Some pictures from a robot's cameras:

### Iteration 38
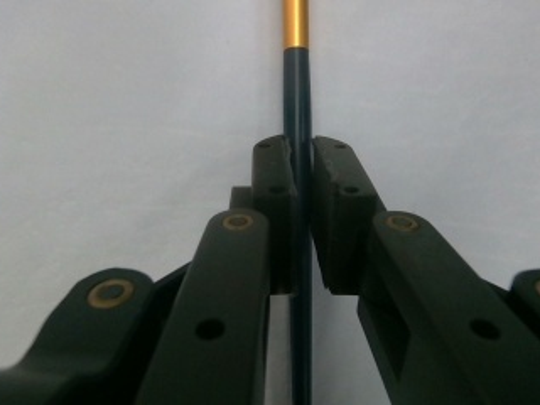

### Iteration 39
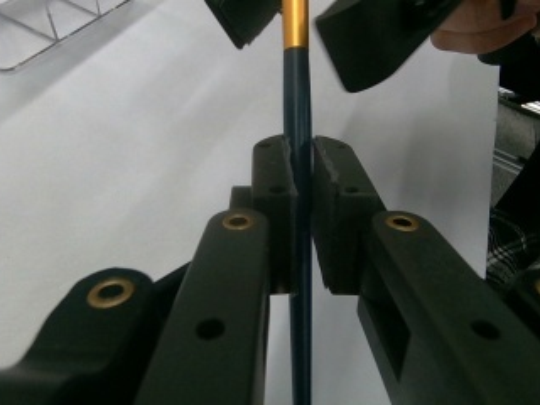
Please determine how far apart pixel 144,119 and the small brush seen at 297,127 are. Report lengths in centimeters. Roughly 16.2 centimeters.
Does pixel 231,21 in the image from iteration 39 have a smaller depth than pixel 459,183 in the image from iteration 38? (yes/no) No.
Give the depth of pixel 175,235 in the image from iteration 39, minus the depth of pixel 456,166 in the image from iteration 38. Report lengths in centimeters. 7.4 centimeters.
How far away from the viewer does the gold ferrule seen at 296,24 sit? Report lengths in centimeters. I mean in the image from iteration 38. Roughly 10.5 centimeters.
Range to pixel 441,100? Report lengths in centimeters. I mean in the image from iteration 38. Roughly 11.5 centimeters.
